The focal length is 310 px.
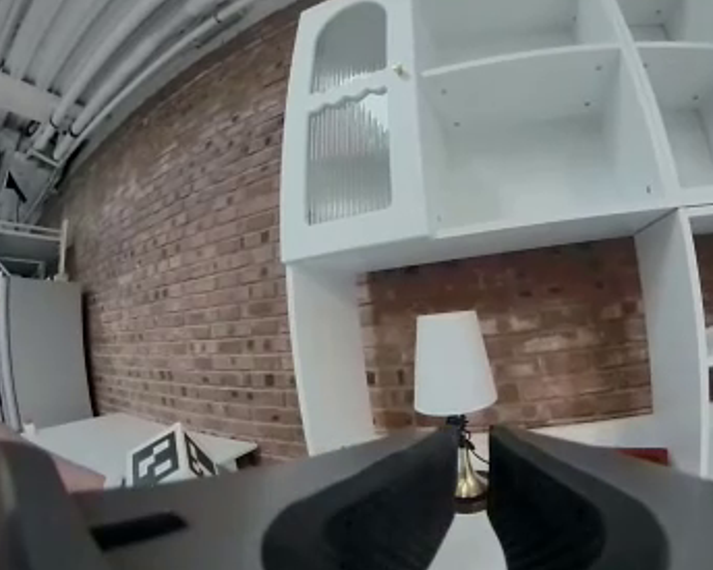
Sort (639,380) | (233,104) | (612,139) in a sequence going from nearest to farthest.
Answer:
(612,139) < (639,380) < (233,104)

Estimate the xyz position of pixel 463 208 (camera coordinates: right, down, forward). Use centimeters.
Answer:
(24.8, -18.7, 70.2)

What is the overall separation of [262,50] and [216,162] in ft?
1.77

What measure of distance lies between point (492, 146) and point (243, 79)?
1.19m

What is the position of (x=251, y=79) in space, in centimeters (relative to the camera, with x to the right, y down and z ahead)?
(-50.5, -85.7, 125.3)

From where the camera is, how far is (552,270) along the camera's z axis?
643mm

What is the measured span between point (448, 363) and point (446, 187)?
1.219 feet

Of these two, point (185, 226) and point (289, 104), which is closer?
point (289, 104)

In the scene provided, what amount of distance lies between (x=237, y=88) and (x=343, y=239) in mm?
1201

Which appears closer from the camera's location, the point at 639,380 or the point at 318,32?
the point at 639,380

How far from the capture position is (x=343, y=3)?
0.62 metres

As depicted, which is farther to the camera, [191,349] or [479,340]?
[191,349]

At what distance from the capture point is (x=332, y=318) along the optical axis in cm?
73.0

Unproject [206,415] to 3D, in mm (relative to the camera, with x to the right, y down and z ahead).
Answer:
(-631, 516, 1266)

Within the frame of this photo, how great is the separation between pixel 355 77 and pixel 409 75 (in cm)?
12.2

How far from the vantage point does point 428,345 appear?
1.786ft

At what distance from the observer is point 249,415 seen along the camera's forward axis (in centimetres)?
113.2

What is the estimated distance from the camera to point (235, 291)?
3.860ft

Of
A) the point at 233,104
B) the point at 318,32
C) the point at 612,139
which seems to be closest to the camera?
the point at 612,139

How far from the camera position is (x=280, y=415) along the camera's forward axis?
1.06 m

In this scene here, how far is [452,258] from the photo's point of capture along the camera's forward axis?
2.250 feet

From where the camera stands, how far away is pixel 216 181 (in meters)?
1.28

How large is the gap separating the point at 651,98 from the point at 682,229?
9.41 inches
